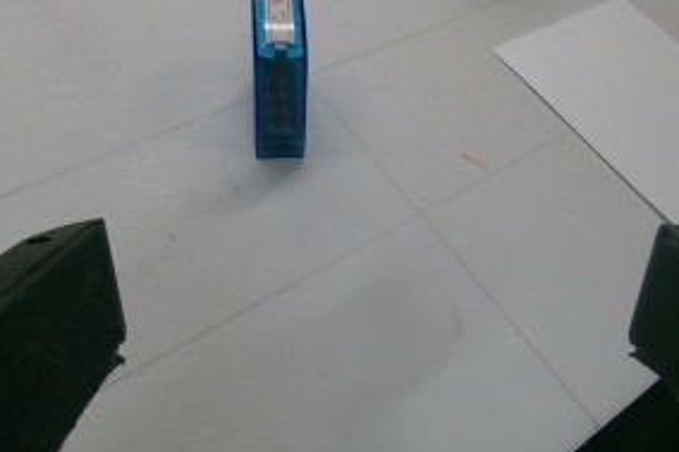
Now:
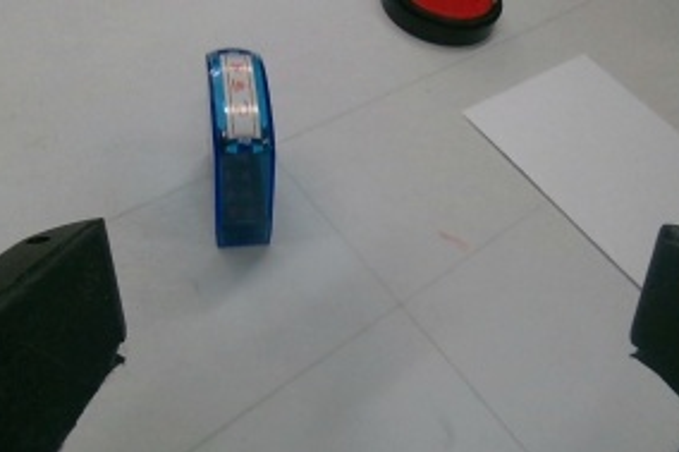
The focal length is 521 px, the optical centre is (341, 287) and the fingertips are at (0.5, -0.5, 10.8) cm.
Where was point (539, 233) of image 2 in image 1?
[560, 159]
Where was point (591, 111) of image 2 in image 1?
[623, 50]
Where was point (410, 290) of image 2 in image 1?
[430, 202]
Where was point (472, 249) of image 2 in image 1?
[492, 170]
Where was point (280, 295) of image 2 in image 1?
[311, 201]
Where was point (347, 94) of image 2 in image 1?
[383, 30]
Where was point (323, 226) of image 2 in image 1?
[353, 144]
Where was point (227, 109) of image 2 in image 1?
[267, 25]
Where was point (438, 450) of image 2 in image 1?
[447, 340]
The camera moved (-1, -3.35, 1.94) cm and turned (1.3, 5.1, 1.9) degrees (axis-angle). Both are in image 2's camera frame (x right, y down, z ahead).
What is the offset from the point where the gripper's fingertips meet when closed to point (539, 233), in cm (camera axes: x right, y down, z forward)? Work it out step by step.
Match in image 1: (560, 159)
Lens distortion: small
Without the rotation = (560, 159) rotated by (-1.3, -5.1, -1.9) degrees = (502, 169)
Shift in y = 169 - 233 = -64 px
Pixels from centre = 169 - 287 = -118 px
Depth = (focal length × move down - pixels from centre × move ahead) / shift = (521 × (-3.35) - (-118) × 1.94) / (-64) = (-1745.35 - (-228.92)) / (-64) = -1516.43 / (-64) = 23.7 cm
Right of the camera = (x - centre x) × depth / focal length = (539 - 341) × 23.7 / 521 = 9.0 cm
Down from the camera = (y - centre y) × depth / focal length = (233 - 287) × 23.7 / 521 = -2.5 cm
From the fingertips = (right, down, depth) - fingertips = (9.0, -2.5, 23.7) - (0.5, -0.5, 10.8) = (8.5, -2.0, 12.9) cm
Is that point where the fingertips would close? no
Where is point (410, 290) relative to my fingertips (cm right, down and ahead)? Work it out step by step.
Match in image 1: (430, 202)
Lens distortion: small
Without the rotation = (430, 202) rotated by (-1.3, -5.1, -1.9) degrees = (380, 213)
Shift in y = 213 - 290 = -77 px
Pixels from centre = 213 - 287 = -74 px
Depth = (focal length × move down - pixels from centre × move ahead) / shift = (521 × (-3.35) - (-74) × 1.94) / (-77) = (-1745.35 - (-143.56)) / (-77) = -1601.79 / (-77) = 20.8 cm
Right of the camera = (x - centre x) × depth / focal length = (410 - 341) × 20.8 / 521 = 2.8 cm
Down from the camera = (y - centre y) × depth / focal length = (290 - 287) × 20.8 / 521 = 0.1 cm
From the fingertips = (right, down, depth) - fingertips = (2.8, 0.1, 20.8) - (0.5, -0.5, 10.8) = (2.3, 0.6, 10.0) cm
Is that point where the fingertips would close? no
